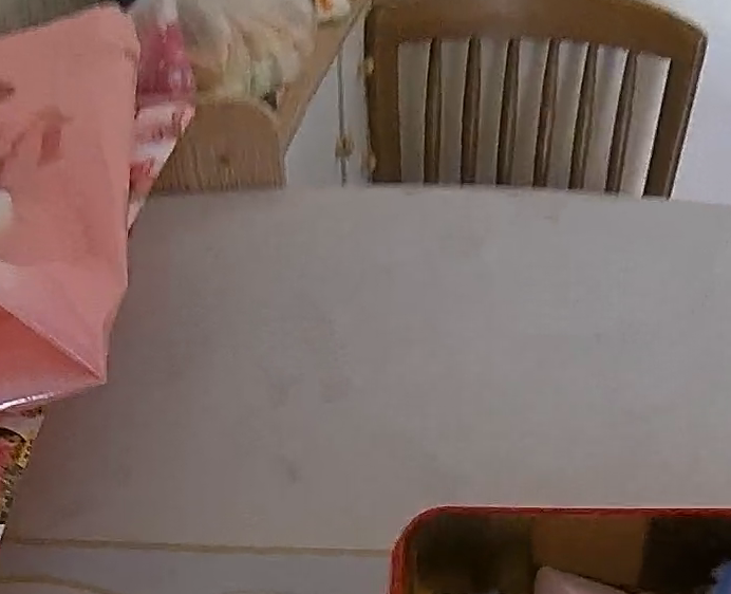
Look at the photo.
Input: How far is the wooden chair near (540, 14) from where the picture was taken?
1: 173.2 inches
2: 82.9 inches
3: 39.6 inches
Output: 3
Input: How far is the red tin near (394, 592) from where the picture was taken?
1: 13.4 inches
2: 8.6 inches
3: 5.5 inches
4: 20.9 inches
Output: 2
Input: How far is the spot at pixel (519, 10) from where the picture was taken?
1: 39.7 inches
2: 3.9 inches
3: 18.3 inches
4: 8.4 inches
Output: 1
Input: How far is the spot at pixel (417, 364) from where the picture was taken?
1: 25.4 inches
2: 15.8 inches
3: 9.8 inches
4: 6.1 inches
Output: 2
